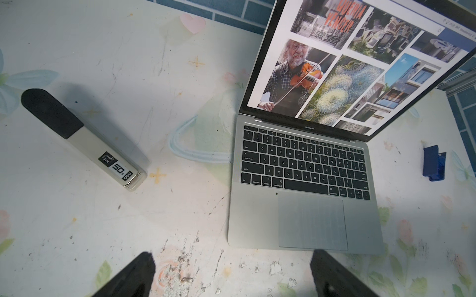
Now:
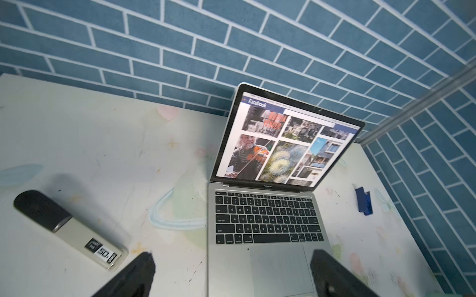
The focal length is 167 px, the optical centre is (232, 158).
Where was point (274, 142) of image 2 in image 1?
[334, 57]
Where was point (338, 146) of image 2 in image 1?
[430, 73]
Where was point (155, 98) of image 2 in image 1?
[178, 4]
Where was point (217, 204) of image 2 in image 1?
[245, 140]
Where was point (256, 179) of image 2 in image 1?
[296, 116]
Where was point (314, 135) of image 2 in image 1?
[400, 49]
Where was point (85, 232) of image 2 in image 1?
[99, 145]
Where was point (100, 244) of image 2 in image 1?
[115, 159]
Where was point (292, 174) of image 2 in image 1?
[346, 114]
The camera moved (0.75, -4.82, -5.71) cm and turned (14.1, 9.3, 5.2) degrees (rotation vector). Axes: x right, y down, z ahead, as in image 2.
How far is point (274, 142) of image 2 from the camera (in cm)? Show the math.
Match in image 1: (334, 57)
Lens distortion: small, but non-square pixels can throw off triangulation
Depth ≈ 33.5 cm
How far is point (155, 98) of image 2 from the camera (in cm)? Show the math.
Match in image 1: (178, 4)
Lens distortion: small, but non-square pixels can throw off triangulation
Depth ≈ 44.6 cm
